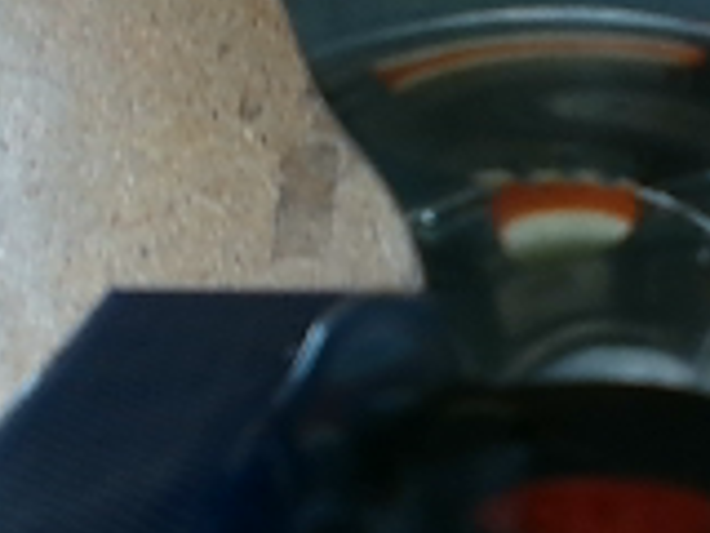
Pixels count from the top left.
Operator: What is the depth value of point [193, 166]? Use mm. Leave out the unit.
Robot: 260
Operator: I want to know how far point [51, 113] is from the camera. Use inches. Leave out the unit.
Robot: 10.2
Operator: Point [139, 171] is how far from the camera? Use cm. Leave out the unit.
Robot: 26.1
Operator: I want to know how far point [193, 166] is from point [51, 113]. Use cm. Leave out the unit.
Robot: 2.8
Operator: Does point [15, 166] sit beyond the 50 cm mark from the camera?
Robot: no
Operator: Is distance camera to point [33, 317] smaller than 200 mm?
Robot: no
